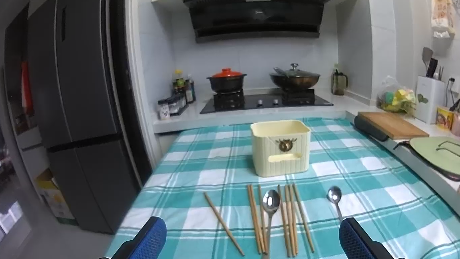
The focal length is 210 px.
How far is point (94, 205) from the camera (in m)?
1.162
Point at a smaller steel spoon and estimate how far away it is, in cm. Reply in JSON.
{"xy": [270, 200], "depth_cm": 47.3}
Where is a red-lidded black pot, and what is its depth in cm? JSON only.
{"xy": [229, 81], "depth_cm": 114.6}
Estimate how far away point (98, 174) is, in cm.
104.1
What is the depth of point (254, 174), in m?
0.616
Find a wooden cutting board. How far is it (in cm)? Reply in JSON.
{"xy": [390, 123], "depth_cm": 73.1}
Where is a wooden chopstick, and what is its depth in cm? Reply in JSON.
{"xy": [207, 197], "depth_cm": 52.1}
